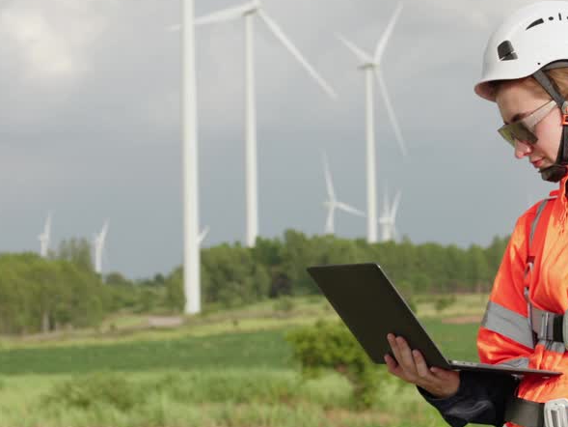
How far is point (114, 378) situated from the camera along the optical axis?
2644 cm

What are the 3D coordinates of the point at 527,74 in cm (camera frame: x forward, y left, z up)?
(288, -56, 32)

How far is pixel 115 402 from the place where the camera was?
81.3 feet

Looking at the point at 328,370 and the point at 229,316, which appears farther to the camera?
the point at 229,316

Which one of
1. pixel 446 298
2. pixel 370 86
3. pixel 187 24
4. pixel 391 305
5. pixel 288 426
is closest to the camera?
pixel 391 305

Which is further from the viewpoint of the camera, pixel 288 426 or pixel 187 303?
pixel 187 303

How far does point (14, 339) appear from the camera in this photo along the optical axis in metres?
70.0

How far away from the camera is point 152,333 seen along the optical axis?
6700 cm

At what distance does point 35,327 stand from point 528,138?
74.2 metres

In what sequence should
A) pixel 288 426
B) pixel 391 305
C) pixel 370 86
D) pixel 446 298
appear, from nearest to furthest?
pixel 391 305, pixel 288 426, pixel 370 86, pixel 446 298

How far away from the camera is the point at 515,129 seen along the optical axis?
292cm

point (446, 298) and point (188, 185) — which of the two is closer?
point (188, 185)

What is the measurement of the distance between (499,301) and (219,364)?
4095cm

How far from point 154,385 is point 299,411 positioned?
6.33 meters

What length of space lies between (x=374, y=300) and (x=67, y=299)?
7507cm

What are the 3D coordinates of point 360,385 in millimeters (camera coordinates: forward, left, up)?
(24896, -1508, -3402)

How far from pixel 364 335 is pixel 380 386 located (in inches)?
889

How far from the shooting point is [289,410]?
78.8ft

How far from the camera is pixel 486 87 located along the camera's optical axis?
10.0 feet

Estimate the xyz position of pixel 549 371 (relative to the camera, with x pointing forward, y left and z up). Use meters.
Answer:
(2.78, -0.59, -0.35)

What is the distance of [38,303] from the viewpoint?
75282 mm

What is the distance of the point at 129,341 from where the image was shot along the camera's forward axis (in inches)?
2475

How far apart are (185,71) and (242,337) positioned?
13.5m
